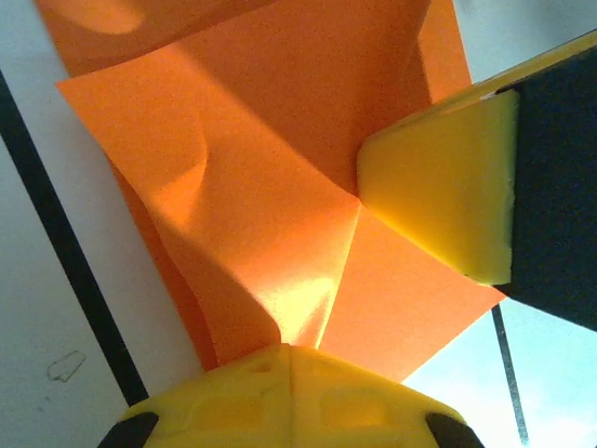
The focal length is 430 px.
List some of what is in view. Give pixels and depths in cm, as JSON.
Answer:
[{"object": "paper", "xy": [250, 189], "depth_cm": 8.9}]

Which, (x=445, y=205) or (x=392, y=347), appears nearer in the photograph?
(x=445, y=205)

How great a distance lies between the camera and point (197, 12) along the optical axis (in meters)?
0.080

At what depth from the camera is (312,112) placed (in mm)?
94

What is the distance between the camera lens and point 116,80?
73 mm

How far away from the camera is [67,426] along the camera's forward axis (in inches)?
2.94

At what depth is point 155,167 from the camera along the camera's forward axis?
0.077 m

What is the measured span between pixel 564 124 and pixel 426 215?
1.11 inches

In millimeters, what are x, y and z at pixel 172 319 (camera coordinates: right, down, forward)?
(-25, 19, 83)

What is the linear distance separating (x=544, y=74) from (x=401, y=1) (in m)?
0.053

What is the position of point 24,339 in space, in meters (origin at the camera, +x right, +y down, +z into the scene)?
(-0.046, 0.019, 0.070)

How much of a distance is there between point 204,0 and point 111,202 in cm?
4.3

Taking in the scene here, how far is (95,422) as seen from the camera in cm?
7.7

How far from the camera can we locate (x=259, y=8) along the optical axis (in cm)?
8.6

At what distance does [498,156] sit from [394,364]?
0.066 metres

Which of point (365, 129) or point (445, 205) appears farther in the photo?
point (365, 129)

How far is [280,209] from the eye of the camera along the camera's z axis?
0.302 ft
